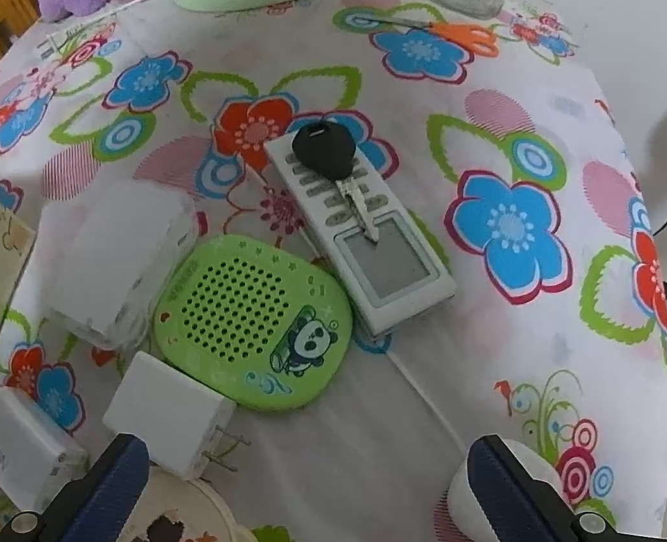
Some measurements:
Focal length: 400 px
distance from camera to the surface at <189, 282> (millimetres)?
Close to 184 mm.
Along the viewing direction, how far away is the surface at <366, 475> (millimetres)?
The surface at <366, 475> sits about 153 mm away.
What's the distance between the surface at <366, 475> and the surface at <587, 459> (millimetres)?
Straight line: 117 mm.
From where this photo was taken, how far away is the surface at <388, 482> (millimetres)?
The camera is 152 mm from the surface at <388, 482>.
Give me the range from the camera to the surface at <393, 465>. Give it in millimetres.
Around 155 mm.
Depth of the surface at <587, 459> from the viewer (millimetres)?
153 mm.
